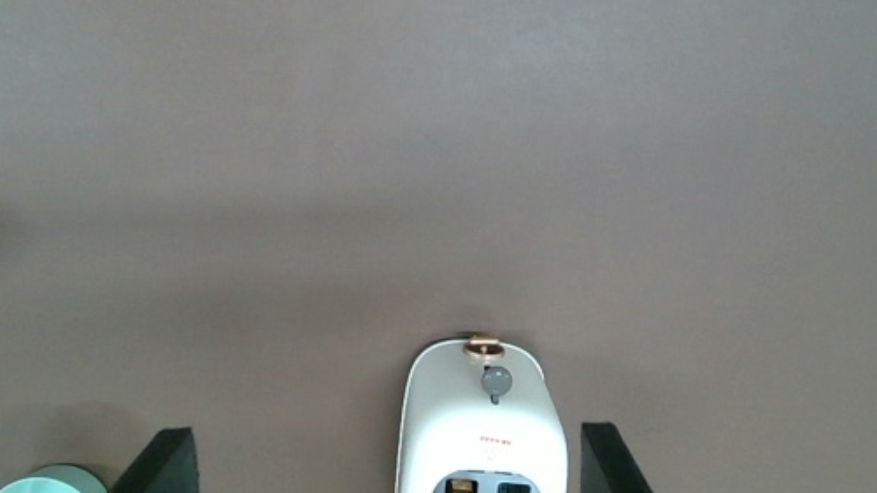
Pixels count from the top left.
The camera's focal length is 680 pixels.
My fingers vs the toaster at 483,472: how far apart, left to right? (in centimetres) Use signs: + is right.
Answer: 5.3
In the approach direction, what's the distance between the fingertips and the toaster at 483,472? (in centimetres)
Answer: 35.0
